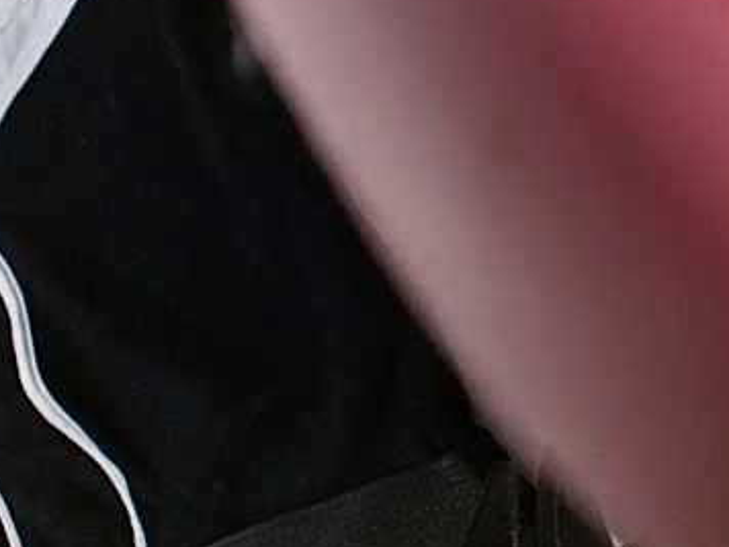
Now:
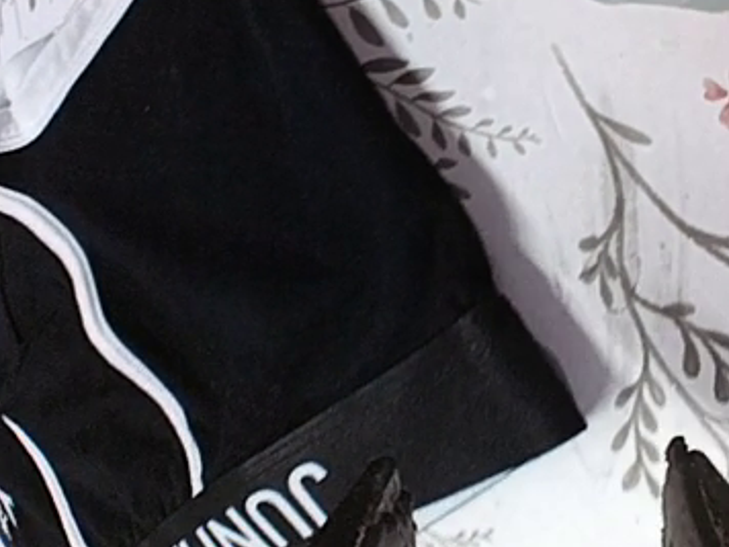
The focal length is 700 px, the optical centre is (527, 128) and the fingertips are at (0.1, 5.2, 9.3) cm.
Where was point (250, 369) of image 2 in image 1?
[192, 458]
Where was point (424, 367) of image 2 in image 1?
[388, 498]
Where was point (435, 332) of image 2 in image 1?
[403, 465]
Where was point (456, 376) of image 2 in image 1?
[435, 515]
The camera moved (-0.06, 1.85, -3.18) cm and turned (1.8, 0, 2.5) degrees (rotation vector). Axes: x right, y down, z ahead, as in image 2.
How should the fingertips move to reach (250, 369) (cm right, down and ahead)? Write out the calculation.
Same point in image 1: (192, 458)
Lens distortion: too large to triangulate
Depth by eye ≈ 15.9 cm
Right of the camera ≈ -6.9 cm
Down from the camera ≈ 6.0 cm
Offset = (right, down, depth) - fingertips = (-6.9, 6.0, 15.9) - (0.1, 5.2, 9.3) = (-7.0, 0.8, 6.6) cm
Between the fingers? no
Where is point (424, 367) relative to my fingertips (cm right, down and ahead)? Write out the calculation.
Same point in image 1: (388, 498)
Lens distortion: too large to triangulate
Depth by eye ≈ 13.3 cm
Right of the camera ≈ -2.1 cm
Down from the camera ≈ 4.8 cm
Offset = (right, down, depth) - fingertips = (-2.1, 4.8, 13.3) - (0.1, 5.2, 9.3) = (-2.2, -0.4, 4.0) cm
Between the fingers? no
